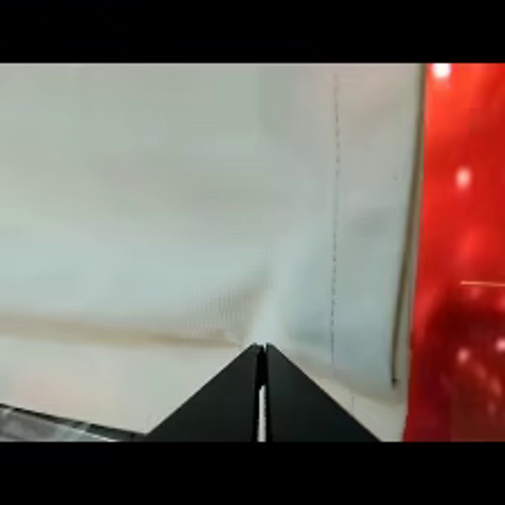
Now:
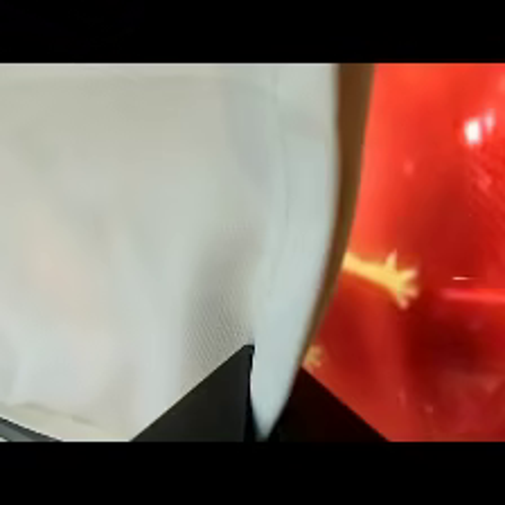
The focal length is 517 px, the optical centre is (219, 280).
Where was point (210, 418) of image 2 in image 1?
on the gripper
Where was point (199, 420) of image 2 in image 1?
on the gripper
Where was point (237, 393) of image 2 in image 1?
on the gripper
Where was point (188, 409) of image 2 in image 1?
on the gripper
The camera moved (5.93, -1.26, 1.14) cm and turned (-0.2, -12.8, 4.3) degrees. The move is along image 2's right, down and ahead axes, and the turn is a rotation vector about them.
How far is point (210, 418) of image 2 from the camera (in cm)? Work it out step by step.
In image 1: it moves with the camera, so can't triangulate
Depth by eye ≈ 11.2 cm
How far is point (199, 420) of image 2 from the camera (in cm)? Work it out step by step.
In image 1: it moves with the camera, so can't triangulate
Depth by eye ≈ 11.1 cm
